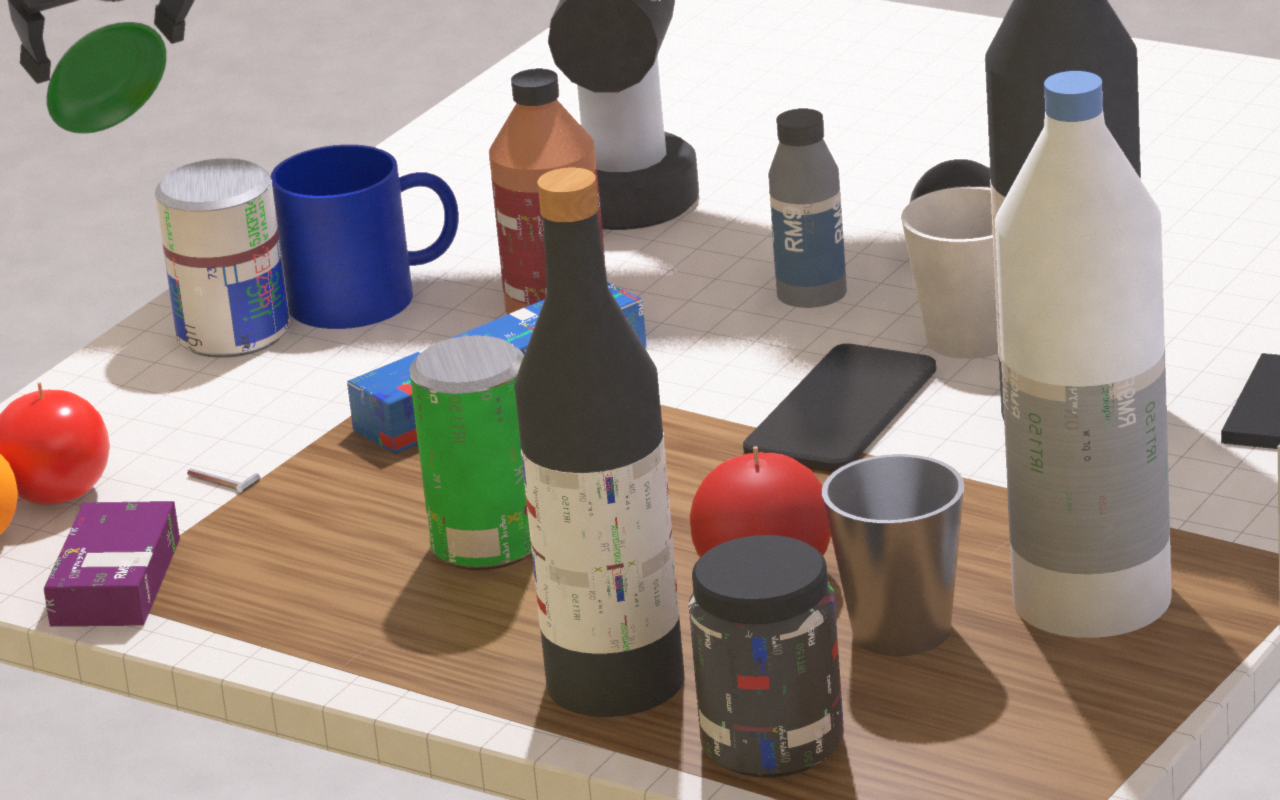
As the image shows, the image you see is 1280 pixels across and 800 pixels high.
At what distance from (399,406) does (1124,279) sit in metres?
0.529

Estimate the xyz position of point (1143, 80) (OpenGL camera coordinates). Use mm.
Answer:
(355, 225, -2965)

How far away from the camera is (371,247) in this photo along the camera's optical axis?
8.845ft

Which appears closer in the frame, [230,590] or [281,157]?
[230,590]

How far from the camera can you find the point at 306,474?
254.2 centimetres

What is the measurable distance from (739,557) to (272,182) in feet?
2.058

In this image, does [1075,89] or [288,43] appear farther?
[288,43]

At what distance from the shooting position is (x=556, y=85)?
2.647 meters

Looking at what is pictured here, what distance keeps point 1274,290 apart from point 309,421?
0.613 metres

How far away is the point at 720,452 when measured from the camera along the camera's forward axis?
2.524 metres

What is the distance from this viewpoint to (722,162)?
2899 mm

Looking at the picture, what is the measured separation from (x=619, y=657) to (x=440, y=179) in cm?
56.6

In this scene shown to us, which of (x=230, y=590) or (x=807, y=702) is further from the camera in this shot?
(x=230, y=590)

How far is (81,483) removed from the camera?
2.512 metres

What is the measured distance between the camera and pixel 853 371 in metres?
2.586

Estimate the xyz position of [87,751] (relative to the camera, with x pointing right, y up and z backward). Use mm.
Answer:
(-498, -317, -3792)

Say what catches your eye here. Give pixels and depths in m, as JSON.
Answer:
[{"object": "bottle", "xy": [1084, 377], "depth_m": 2.226}, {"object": "cup", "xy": [896, 549], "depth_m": 2.257}]

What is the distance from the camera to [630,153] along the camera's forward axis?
280.7 cm
